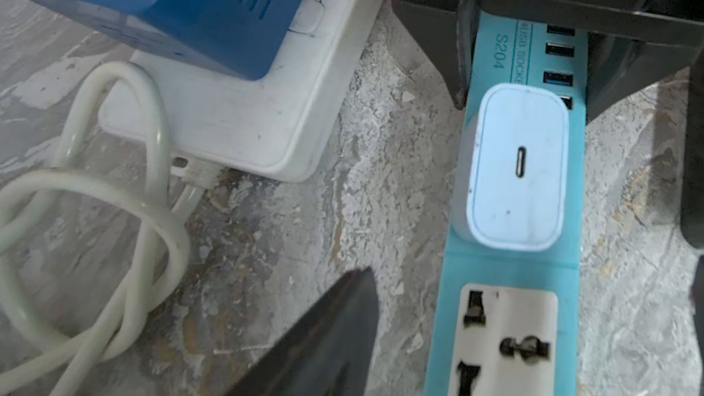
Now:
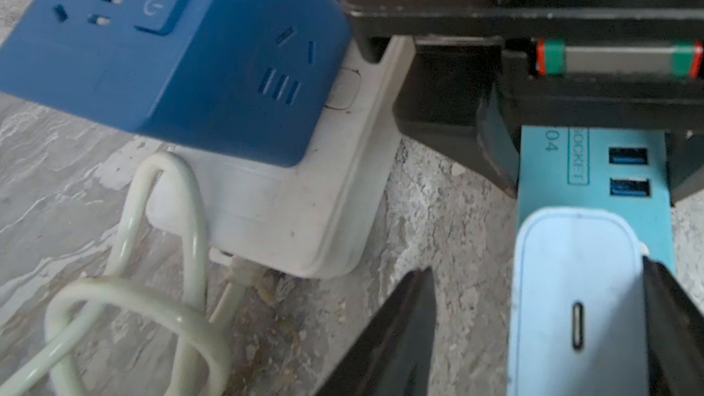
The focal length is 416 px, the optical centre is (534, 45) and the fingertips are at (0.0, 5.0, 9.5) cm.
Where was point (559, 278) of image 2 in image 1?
[509, 130]
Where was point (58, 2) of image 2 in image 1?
out of view
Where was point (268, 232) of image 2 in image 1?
[234, 135]
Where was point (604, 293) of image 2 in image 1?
[542, 142]
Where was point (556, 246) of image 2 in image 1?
[510, 107]
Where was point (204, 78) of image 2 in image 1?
out of view
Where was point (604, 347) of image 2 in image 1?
[539, 176]
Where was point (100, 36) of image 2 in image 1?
out of view
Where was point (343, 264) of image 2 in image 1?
[304, 168]
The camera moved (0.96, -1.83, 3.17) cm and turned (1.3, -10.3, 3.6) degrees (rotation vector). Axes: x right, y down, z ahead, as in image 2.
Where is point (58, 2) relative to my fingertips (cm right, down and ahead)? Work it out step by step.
In image 1: out of view, so can't triangulate
Depth ≈ 11.6 cm
Right of the camera = (x − centre x) × depth ÷ focal length = (58 − 534) × 11.6 ÷ 416 = -13.3 cm
Down from the camera = (y − centre y) × depth ÷ focal length = (2 − 45) × 11.6 ÷ 416 = -1.2 cm
From the fingertips = (right, down, depth) − fingertips = (-13.3, -1.2, 11.6) − (0.0, 5.0, 9.5) = (-13.3, -6.2, 2.1) cm
Would the fingertips close on that exact spot? no
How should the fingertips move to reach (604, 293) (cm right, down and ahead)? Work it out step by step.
In image 1: (542, 142)
Lens distortion: small
Corrected for the turn = (542, 142) rotated by (-1.3, 10.3, -3.6) degrees = (625, 151)
Disparity in y = 151 − 293 = -142 px
Pixels from centre = 151 − 45 = 106 px
Depth = (focal length × move down − pixels from centre × move ahead) ÷ disparity = (416 × (-1.83) − 106 × 3.17) ÷ (-142) = (-761.28 − 336.02) ÷ (-142) = -1097.3 ÷ (-142) = 7.7 cm
Right of the camera ≈ 1.3 cm
Down from the camera ≈ 4.3 cm
From the fingertips = (right, down, depth) − fingertips = (1.3, 4.3, 7.7) − (0.0, 5.0, 9.5) = (1.3, -0.7, -1.8) cm
Would the fingertips close on that exact spot? maybe
